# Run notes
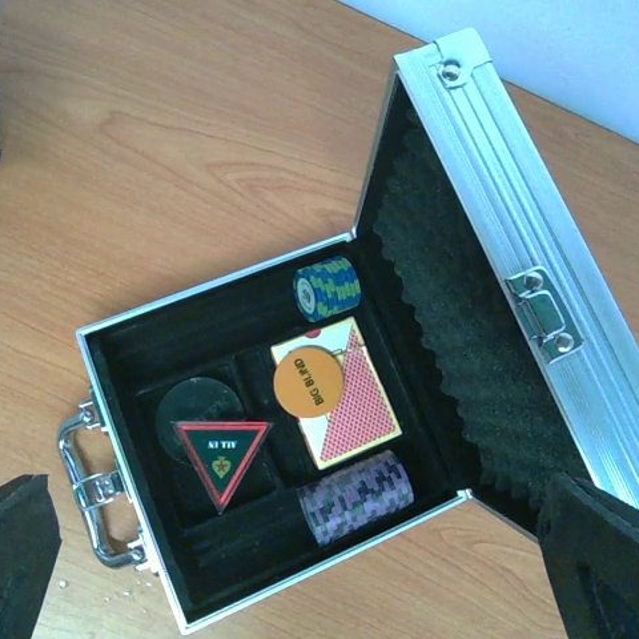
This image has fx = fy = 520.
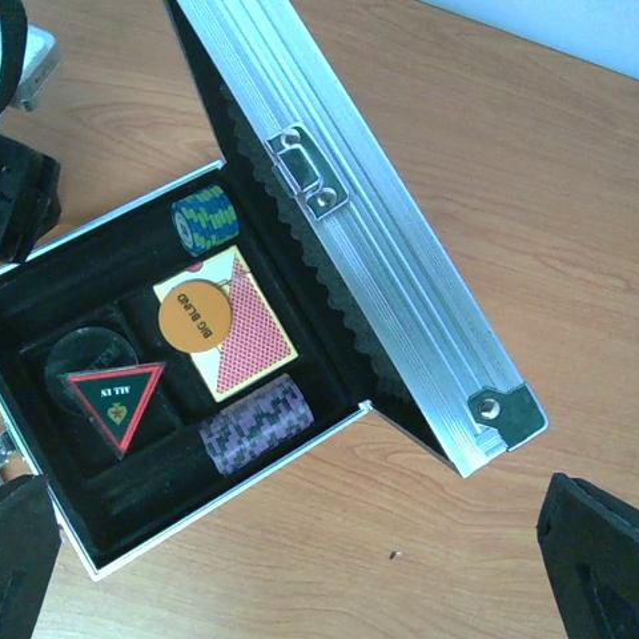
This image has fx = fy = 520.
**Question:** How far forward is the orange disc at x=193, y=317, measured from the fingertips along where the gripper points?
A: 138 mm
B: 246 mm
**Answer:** B

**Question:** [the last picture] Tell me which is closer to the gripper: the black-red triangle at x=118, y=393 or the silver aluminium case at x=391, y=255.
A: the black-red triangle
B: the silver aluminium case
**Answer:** B

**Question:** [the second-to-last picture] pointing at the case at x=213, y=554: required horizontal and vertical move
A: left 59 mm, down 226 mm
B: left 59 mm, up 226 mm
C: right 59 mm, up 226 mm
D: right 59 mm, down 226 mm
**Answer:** A

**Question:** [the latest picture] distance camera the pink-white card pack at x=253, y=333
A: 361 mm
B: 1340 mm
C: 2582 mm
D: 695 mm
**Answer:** A

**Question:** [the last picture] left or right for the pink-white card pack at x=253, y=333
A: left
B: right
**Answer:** A

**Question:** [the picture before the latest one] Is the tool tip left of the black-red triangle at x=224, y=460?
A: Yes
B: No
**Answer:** B

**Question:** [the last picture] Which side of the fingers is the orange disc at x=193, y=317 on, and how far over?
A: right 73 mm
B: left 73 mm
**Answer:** B

